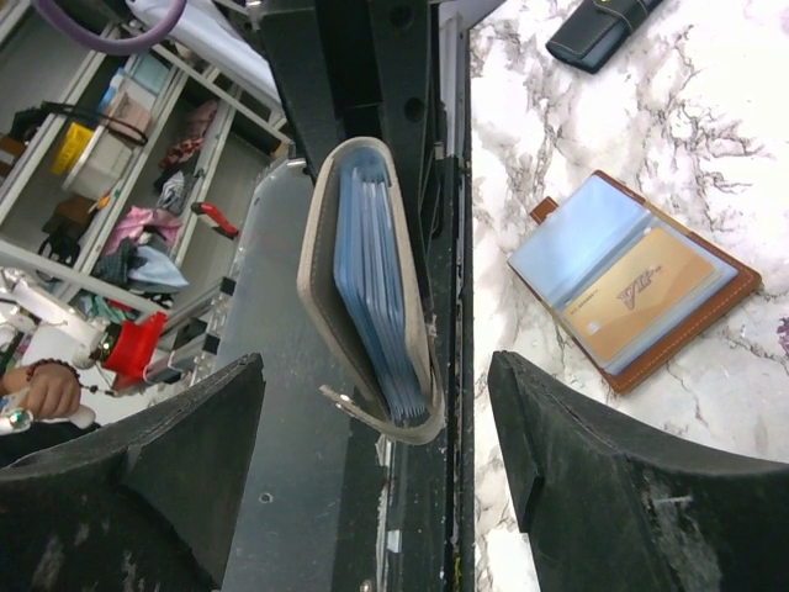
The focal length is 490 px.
Query: In this wrist-cam shot, is the card holder at [600, 25] on the left or the right side of the fingers?
Result: right
Query: Along the tool's pointing axis, how far past the tip is the card holder at [600, 25], in cm?
Result: 37.3
